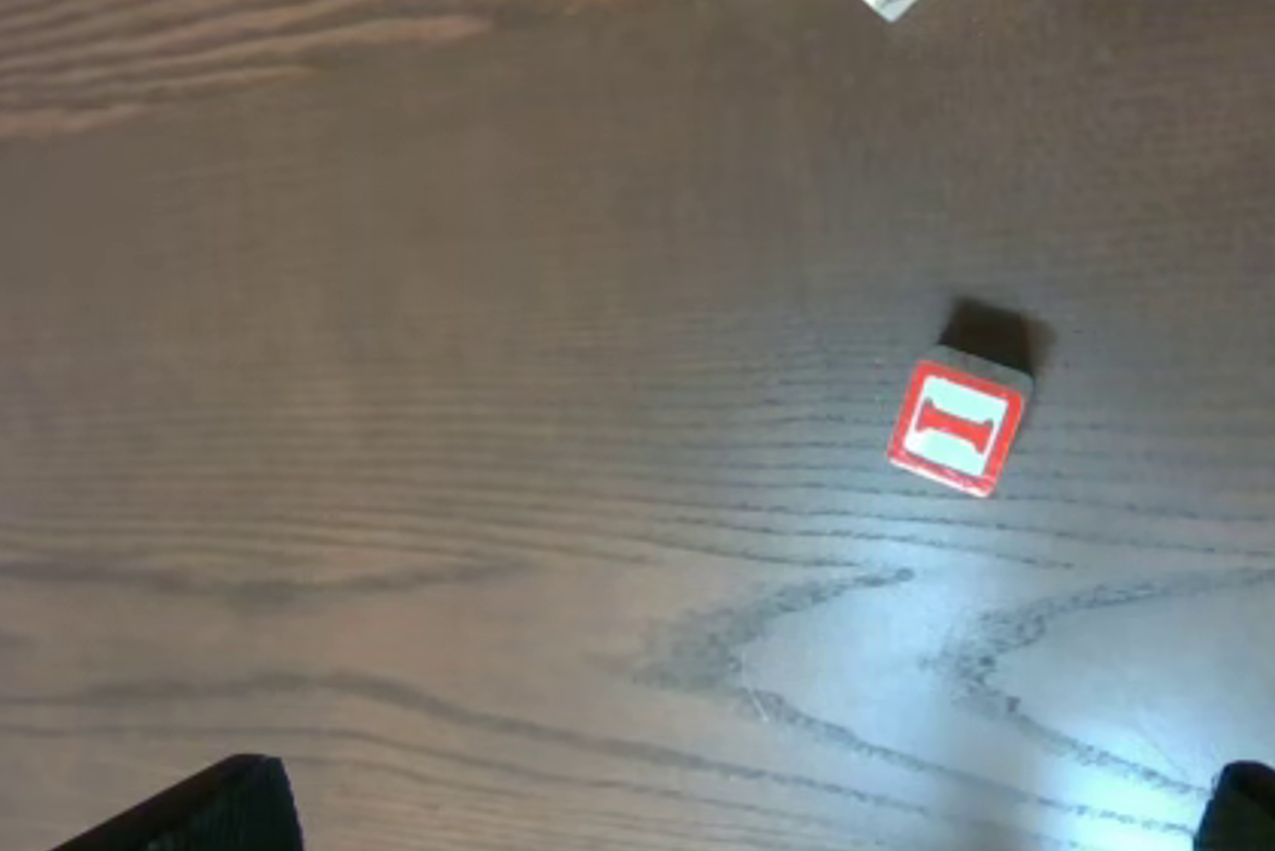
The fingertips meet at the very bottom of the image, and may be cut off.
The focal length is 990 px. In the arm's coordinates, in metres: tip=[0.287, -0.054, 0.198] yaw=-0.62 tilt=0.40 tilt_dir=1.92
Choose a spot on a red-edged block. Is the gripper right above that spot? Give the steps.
Red-edged block: at (961, 413)
Spot straight below the gripper: (960, 448)
Error right in the image ≈ 0.000 m
Error up in the image ≈ 0.009 m
Image right, in the arm's axes = (cos(yaw), sin(yaw)) = (cos(-0.62), sin(-0.62)) = (0.814, -0.581)
Image up, in the arm's axes = (-sin(yaw), cos(yaw)) = (0.581, 0.814)
Move = error right · image right + error up · image up = 0.000 · (0.814, -0.581) + 0.009 · (0.581, 0.814) = (0.005, 0.007) m
Target = tip + move = (0.287, -0.054) + (0.005, 0.007) = (0.292, -0.047) m
Distance to move = √(0.005² + 0.007²) = 0.009 m
Lined up (within 0.02 m)? 0.009 < 0.02, so yes
